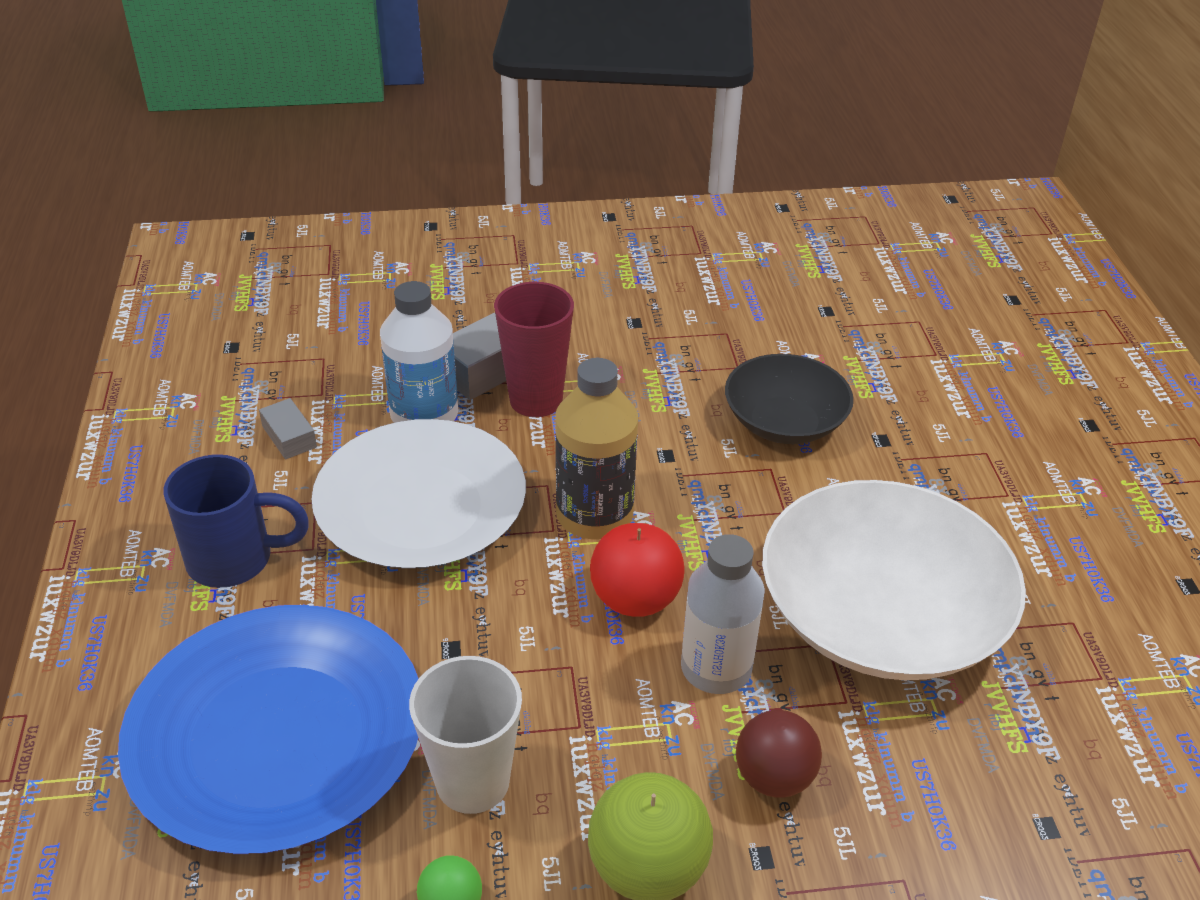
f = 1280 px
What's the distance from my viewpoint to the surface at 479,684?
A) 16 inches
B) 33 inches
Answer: B)
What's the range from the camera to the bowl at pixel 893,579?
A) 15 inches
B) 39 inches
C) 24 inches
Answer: B)
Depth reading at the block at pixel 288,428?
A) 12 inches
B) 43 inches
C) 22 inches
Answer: B)
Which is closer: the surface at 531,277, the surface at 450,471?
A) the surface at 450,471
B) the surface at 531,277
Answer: A)
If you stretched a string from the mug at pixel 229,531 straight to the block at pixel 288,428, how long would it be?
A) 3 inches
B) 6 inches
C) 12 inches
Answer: B)
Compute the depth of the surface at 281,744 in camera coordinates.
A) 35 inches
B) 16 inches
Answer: A)
